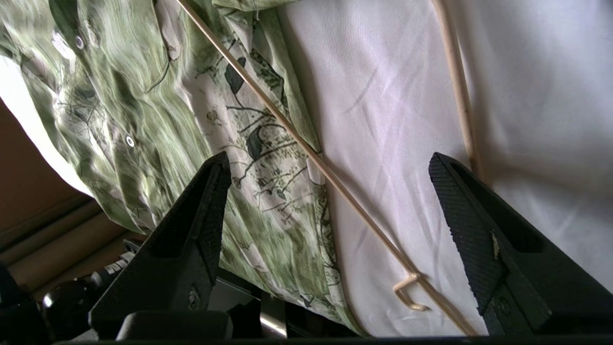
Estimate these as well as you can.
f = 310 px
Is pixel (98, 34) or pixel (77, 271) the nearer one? Pixel (98, 34)
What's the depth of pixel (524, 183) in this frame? 117 millimeters
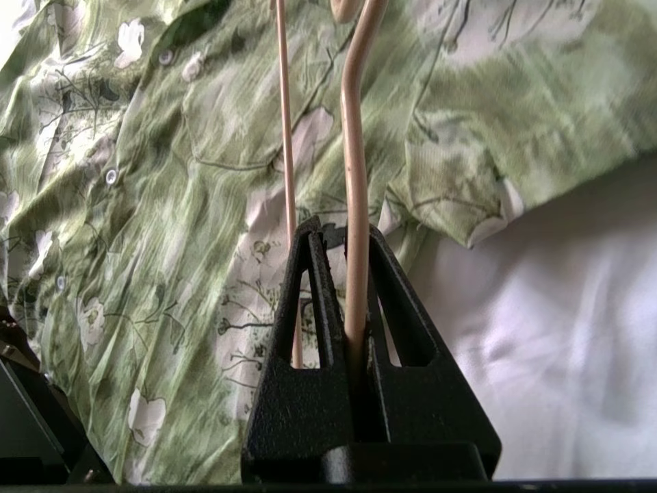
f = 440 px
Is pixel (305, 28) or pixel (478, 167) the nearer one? Pixel (478, 167)
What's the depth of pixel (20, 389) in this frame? 463 millimeters
